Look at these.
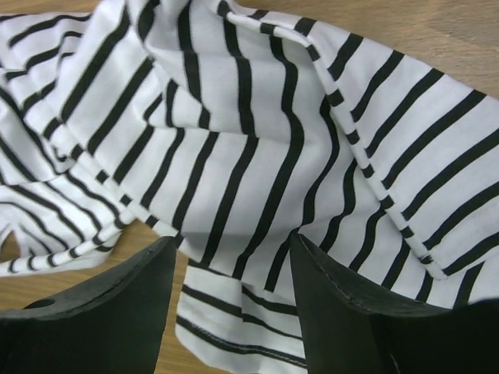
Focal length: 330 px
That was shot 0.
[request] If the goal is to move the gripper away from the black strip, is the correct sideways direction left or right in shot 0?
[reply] Left
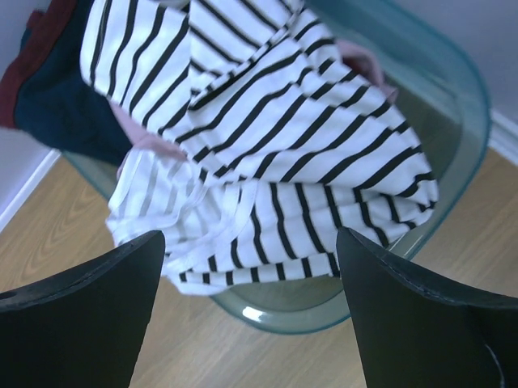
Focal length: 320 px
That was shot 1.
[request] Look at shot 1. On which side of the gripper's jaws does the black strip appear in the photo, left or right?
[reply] Left
